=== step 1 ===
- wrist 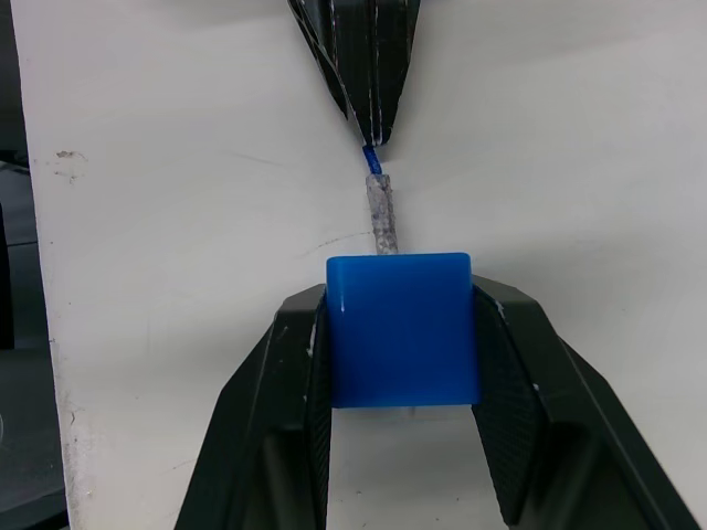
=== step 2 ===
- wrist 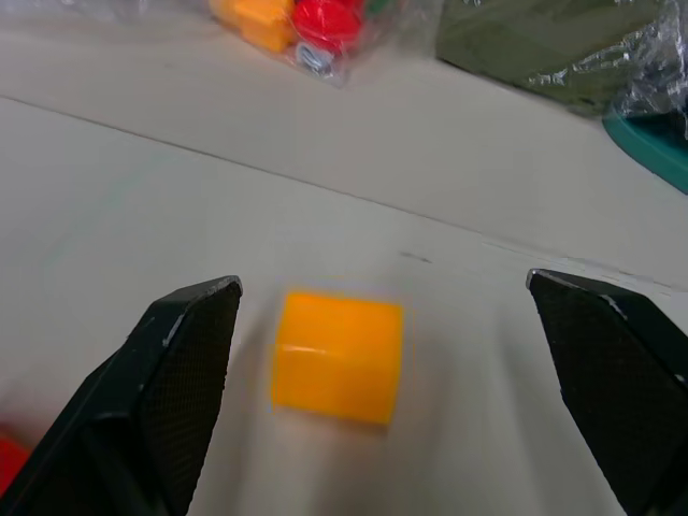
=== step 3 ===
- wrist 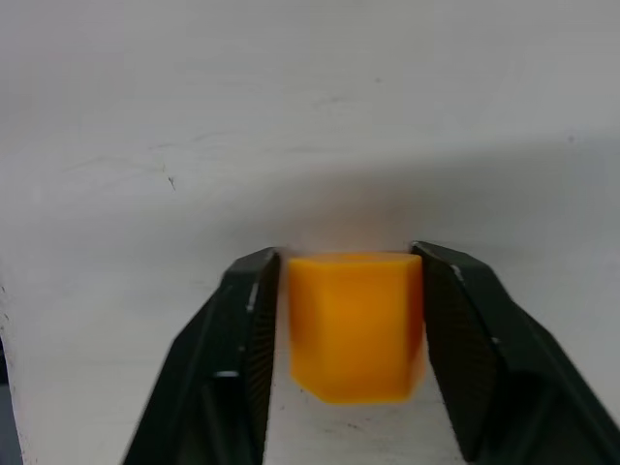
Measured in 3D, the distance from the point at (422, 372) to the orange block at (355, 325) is 1 in.
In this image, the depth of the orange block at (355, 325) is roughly 3 in.
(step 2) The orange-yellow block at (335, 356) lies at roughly 4 in from the camera.
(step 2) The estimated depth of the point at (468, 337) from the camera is 5 in.
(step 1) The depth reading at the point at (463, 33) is 5 in.
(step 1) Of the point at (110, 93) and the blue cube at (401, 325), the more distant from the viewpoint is the point at (110, 93).
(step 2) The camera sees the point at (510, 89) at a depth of 12 in.
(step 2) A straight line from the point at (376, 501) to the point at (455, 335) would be 2 in long.
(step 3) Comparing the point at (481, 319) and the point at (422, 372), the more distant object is the point at (422, 372).
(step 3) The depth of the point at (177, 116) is 4 in.
